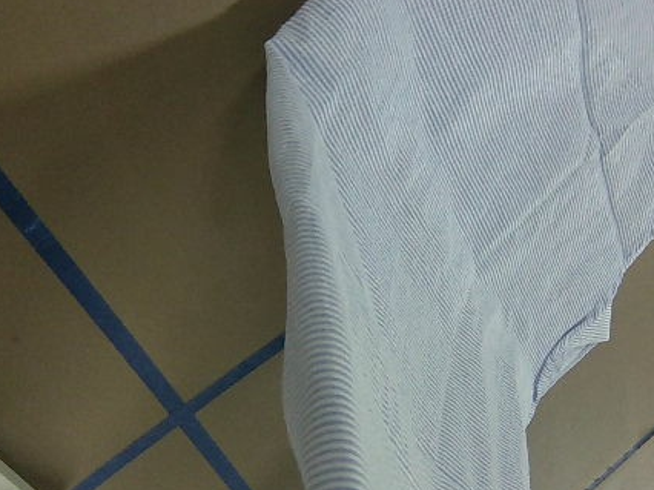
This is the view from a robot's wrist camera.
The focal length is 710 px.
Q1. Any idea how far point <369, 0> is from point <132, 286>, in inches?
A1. around 6.9 inches

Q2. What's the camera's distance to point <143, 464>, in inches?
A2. around 15.3 inches

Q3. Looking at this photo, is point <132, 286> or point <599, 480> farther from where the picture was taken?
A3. point <599, 480>

